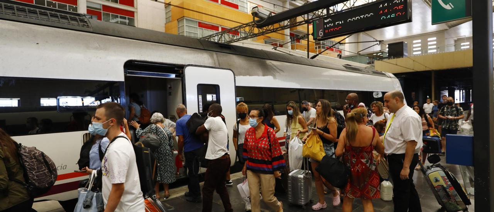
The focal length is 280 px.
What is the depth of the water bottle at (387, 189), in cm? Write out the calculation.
Edges: (386, 180), (386, 201)
Real size: about 35.2 cm
Apparent size = 201 - 180 = 21 px
Distance from the camera = focal length * real size / apparent size = 280 * 35.2 / 21 = 469.3 cm
